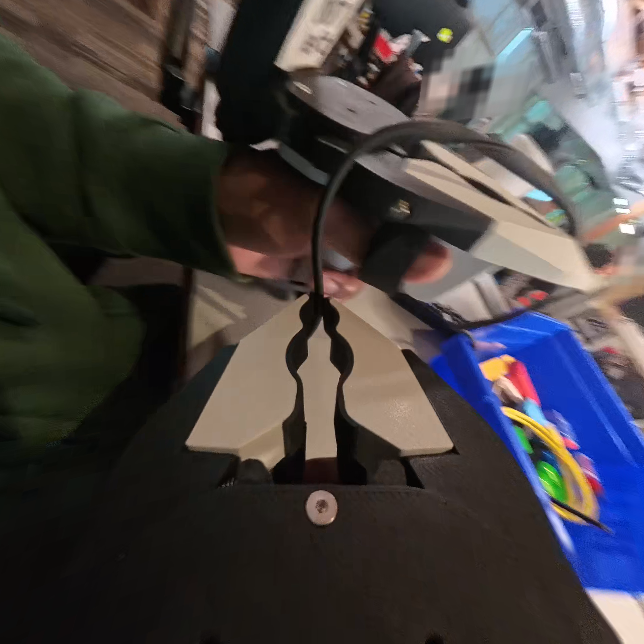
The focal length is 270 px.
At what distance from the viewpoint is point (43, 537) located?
100 mm

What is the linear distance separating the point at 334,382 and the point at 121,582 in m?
0.17

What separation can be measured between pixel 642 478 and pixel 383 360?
462 millimetres

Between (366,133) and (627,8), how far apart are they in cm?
681.5

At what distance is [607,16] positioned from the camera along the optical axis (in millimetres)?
3644

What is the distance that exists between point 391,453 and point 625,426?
52.0 centimetres

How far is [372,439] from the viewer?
0.07 meters

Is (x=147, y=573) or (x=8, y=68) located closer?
(x=147, y=573)

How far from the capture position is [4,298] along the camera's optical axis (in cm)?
11.3

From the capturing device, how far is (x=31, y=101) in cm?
13.4

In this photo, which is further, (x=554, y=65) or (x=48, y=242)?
(x=554, y=65)

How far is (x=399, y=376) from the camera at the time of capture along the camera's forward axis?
3.34 inches

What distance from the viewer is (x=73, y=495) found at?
10.9 centimetres

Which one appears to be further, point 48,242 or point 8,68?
point 48,242

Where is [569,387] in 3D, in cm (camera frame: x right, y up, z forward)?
(37.7, -10.0, 41.2)

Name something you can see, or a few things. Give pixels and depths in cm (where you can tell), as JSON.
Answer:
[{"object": "green sleeve", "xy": [87, 195], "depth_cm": 14.8}, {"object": "blue bin", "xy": [592, 400], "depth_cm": 39.8}, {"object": "cable", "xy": [328, 195]}]

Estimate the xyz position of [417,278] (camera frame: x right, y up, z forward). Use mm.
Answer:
(44, 20, 124)

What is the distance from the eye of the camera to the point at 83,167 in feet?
0.47
